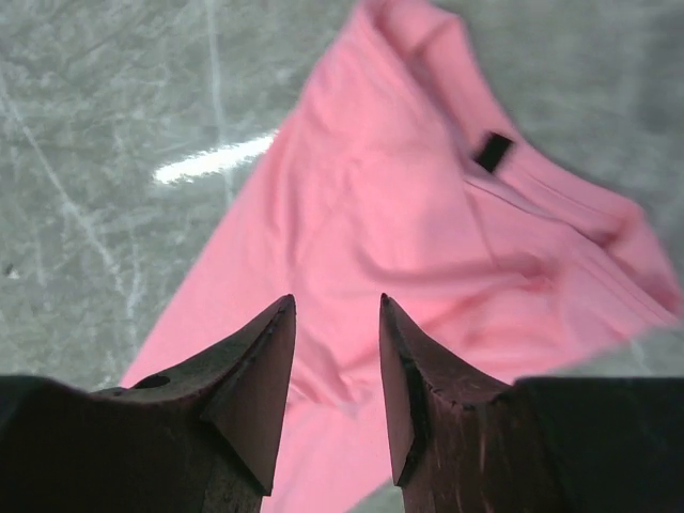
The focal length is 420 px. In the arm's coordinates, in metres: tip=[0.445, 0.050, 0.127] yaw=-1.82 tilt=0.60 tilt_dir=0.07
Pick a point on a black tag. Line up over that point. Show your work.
Black tag: at (497, 144)
Spot straight below the gripper: (383, 229)
Error right in the picture ~ 0.062 m
Error up in the picture ~ 0.050 m
Picture right, in the arm's axes = (cos(yaw), sin(yaw)) = (cos(-1.82), sin(-1.82)) = (-0.247, -0.969)
Picture up, in the arm's axes = (-sin(yaw), cos(yaw)) = (0.969, -0.247)
Move = error right * picture right + error up * picture up = 0.062 * (-0.247, -0.969) + 0.050 * (0.969, -0.247) = (0.033, -0.072) m
Target = tip + move = (0.445, 0.050) + (0.033, -0.072) = (0.478, -0.022) m
Distance to move = sqrt(0.033**2 + (-0.072)**2) = 0.079 m
Lined up before moving (within 0.02 m)? 0.079 >= 0.02, so no
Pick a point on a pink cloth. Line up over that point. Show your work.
Pink cloth: at (526, 266)
Spot straight below the gripper: (383, 229)
Error right in the picture ~ 0.084 m
Error up in the picture ~ -0.019 m
Picture right, in the arm's axes = (cos(yaw), sin(yaw)) = (cos(-1.82), sin(-1.82)) = (-0.247, -0.969)
Picture up, in the arm's axes = (-sin(yaw), cos(yaw)) = (0.969, -0.247)
Move = error right * picture right + error up * picture up = 0.084 * (-0.247, -0.969) + (-0.019) * (0.969, -0.247) = (-0.039, -0.077) m
Target = tip + move = (0.445, 0.050) + (-0.039, -0.077) = (0.406, -0.027) m
Distance to move = sqrt((-0.039)**2 + (-0.077)**2) = 0.086 m
Lined up before moving (within 0.02 m)? 0.086 >= 0.02, so no
